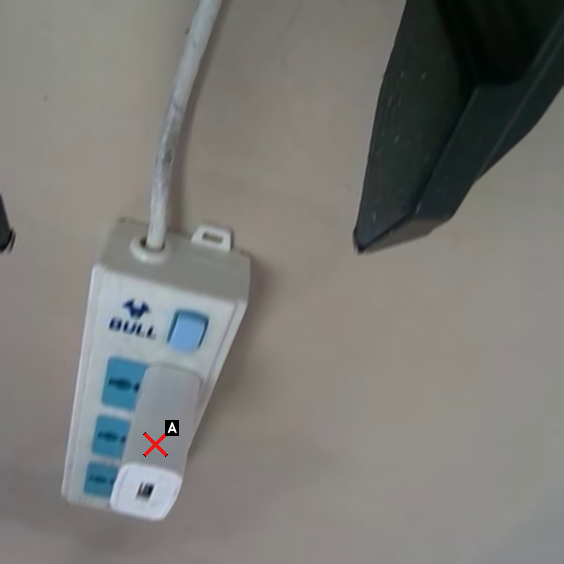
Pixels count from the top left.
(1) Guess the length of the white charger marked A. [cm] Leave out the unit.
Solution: 5.5
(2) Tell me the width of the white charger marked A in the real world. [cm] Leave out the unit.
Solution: 2.2
